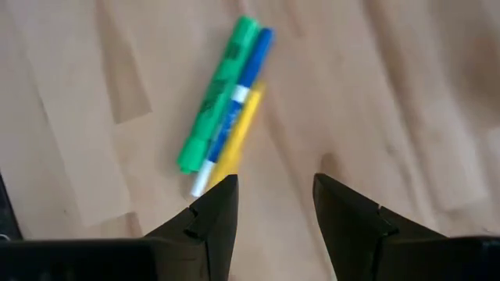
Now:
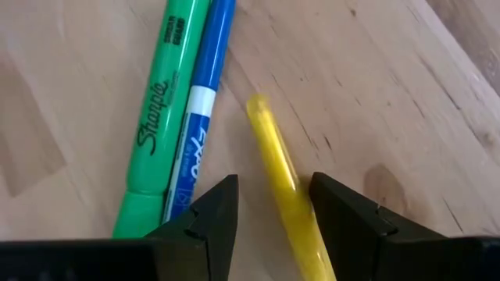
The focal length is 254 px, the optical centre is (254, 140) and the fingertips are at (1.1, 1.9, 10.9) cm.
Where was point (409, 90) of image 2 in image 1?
[356, 115]
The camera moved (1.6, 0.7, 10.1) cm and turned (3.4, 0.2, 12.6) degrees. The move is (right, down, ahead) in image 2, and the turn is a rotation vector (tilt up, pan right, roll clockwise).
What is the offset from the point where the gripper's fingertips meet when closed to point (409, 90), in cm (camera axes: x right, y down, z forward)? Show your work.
In image 1: (356, 115)
Lens distortion: small
Corrected for the turn = (356, 115) rotated by (-3.4, -0.2, -12.6) degrees = (348, 109)
Parallax in x = 348 - 409 = -61 px
Pixels from centre = 348 - 254 = 94 px
Depth = (focal length * move right - pixels from centre * move ahead) / parallax = (254 * 1.6 - 94 * 10.1) / (-61) = (406.4 - 949.4) / (-61) = -543 / (-61) = 8.9 cm
Right of the camera = (x - centre x) * depth / focal length = (409 - 254) * 8.9 / 254 = 5.4 cm
Down from the camera = (y - centre y) * depth / focal length = (90 - 140) * 8.9 / 254 = -1.8 cm
From the fingertips = (right, down, depth) - fingertips = (5.4, -1.8, 8.9) - (1.1, 1.9, 10.9) = (4.3, -3.7, -2.0) cm
Between the fingers? no
